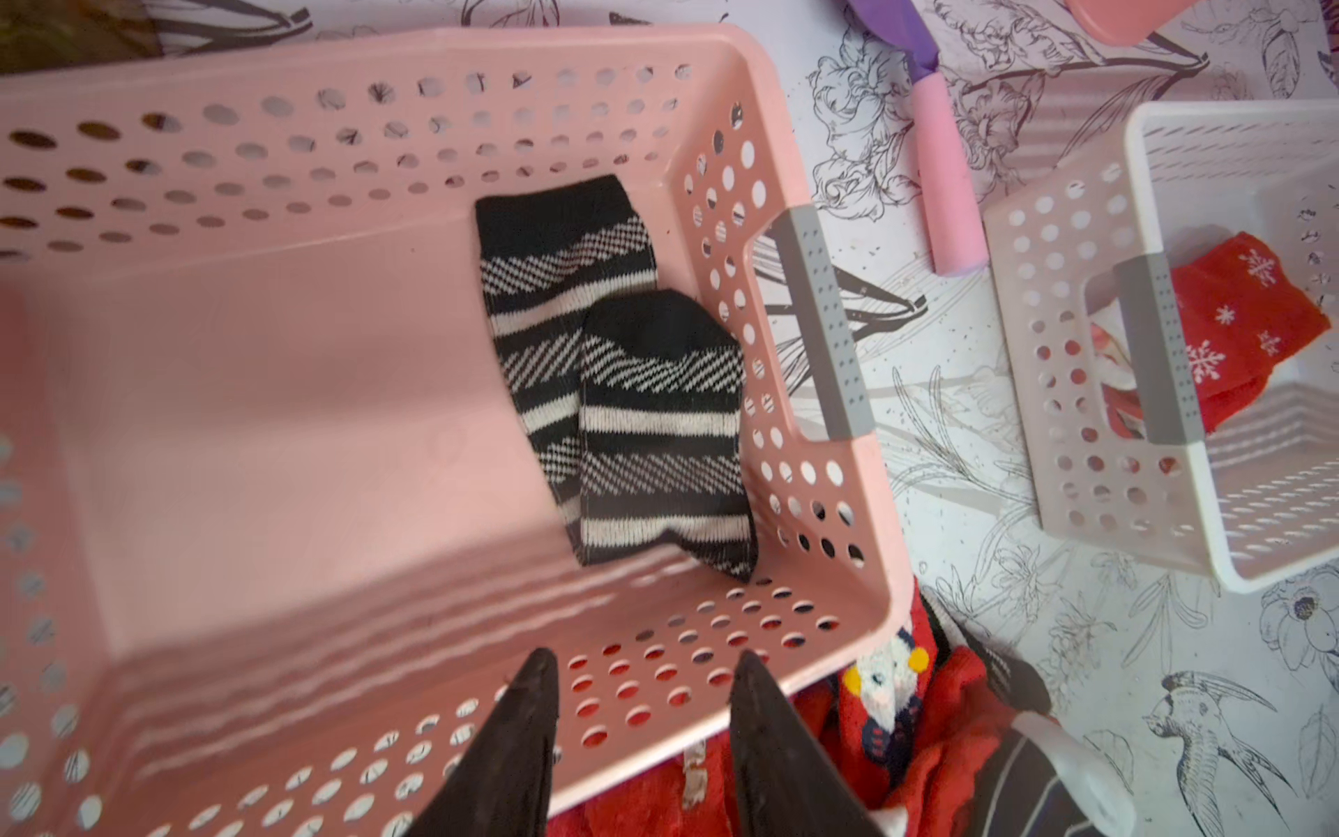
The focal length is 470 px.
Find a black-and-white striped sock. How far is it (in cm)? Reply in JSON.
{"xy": [622, 378], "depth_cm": 21.6}
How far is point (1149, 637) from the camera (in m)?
0.30
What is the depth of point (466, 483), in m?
0.21
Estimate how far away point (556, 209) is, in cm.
21.4
